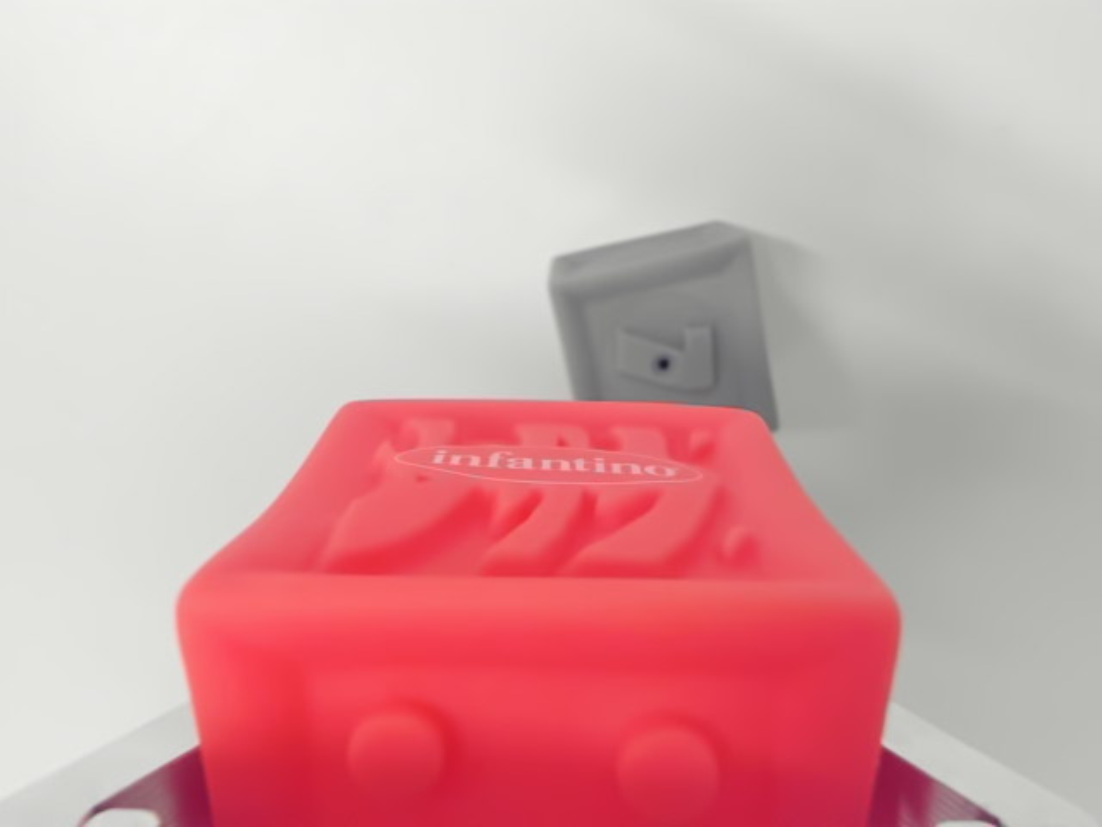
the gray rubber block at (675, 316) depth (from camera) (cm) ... 23
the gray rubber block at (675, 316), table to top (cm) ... 5
